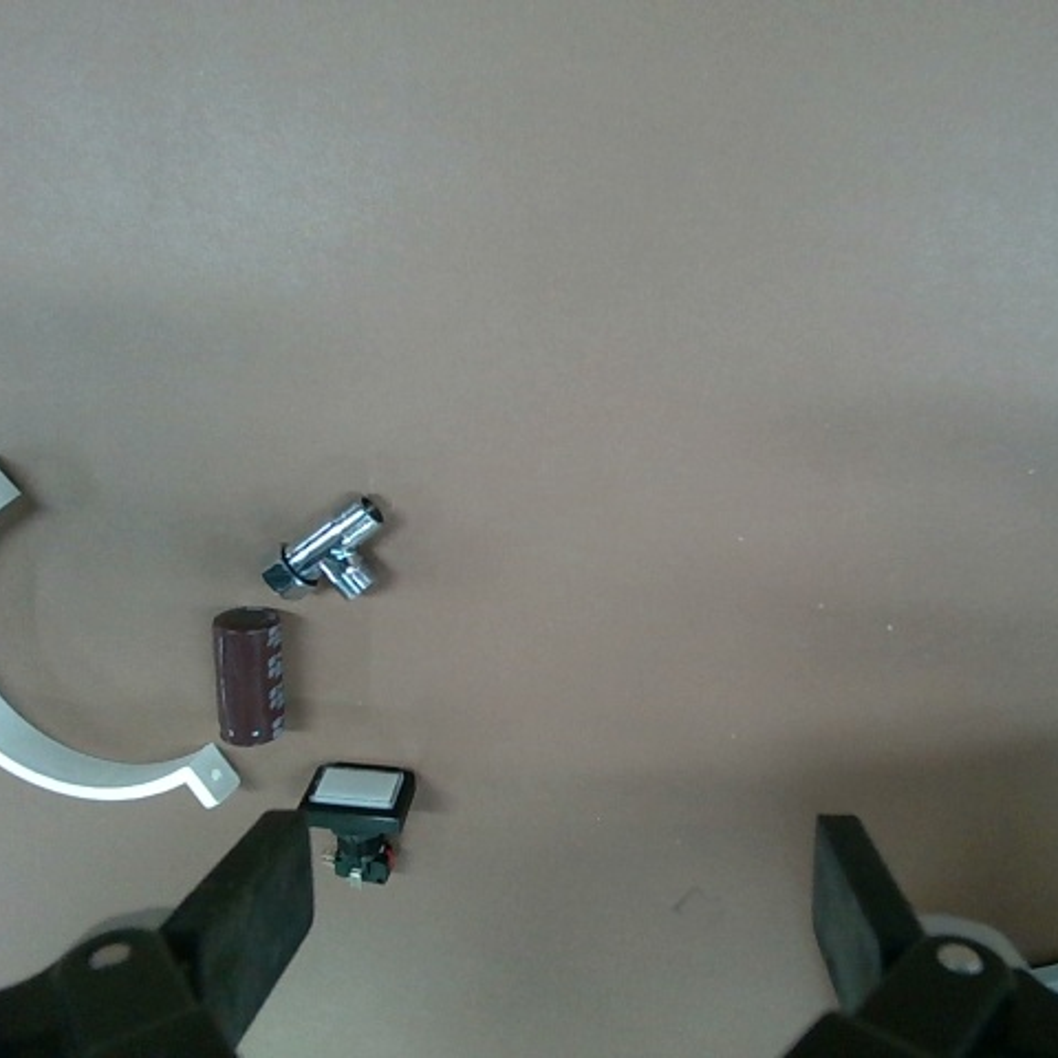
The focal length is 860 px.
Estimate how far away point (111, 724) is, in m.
0.43
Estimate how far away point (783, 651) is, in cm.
41.4
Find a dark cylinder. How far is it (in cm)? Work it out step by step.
Location: (243, 633)
Edges: (245, 609), (253, 743)
Apparent span = sqrt((253 - 245)**2 + (743 - 609)**2) = 134 px
Physical span ~ 6.4 cm
Depth = focal length * physical span / apparent span = 860 * 6.4 / 134 = 41.1 cm
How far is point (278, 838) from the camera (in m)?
0.14
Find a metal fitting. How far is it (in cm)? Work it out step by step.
Location: (327, 552)
Edges: (313, 531), (352, 595)
Apparent span = sqrt((352 - 313)**2 + (595 - 531)**2) = 75 px
Physical span ~ 3.4 cm
Depth = focal length * physical span / apparent span = 860 * 3.4 / 75 = 39.0 cm
